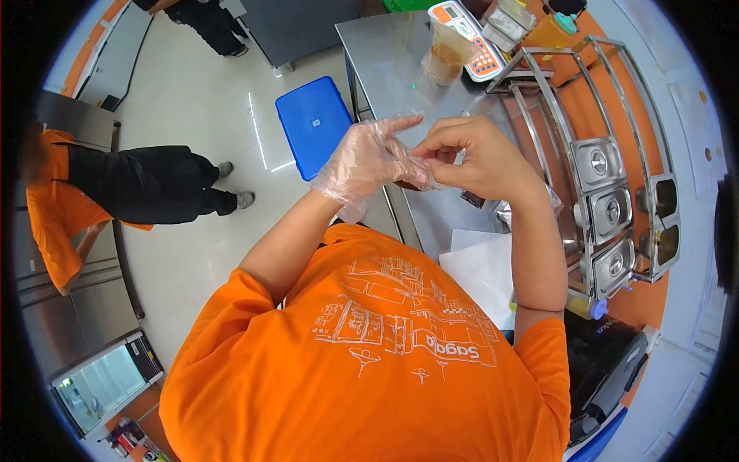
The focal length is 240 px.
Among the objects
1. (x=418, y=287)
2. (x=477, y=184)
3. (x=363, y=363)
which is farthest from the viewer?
(x=418, y=287)

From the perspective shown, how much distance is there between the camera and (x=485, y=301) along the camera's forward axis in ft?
1.84

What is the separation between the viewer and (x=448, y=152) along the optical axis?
265 millimetres

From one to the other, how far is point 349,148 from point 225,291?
0.23 m

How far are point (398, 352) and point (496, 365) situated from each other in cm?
12.7

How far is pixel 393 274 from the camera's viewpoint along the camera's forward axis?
1.161ft

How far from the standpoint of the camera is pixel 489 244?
0.55m

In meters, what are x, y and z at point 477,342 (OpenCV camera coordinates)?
(0.132, 0.139, 0.259)

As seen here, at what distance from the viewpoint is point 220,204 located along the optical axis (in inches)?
48.62

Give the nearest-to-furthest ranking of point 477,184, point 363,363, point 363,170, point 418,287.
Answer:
point 363,363 < point 477,184 < point 363,170 < point 418,287

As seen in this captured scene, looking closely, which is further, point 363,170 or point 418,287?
point 418,287

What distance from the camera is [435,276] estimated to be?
395mm

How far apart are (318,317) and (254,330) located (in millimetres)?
66

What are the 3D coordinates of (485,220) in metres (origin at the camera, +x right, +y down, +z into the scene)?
(0.343, -0.041, 0.675)

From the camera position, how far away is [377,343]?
0.22 metres

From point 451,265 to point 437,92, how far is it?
48.4cm

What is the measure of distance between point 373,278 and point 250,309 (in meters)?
0.18

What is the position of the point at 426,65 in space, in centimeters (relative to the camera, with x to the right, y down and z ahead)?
(13.6, -43.9, 49.4)

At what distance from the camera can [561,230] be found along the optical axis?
0.56 metres

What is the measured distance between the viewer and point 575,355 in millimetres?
419

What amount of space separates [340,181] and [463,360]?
0.25 metres

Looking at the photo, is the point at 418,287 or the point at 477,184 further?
the point at 418,287

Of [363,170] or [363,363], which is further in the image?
[363,170]
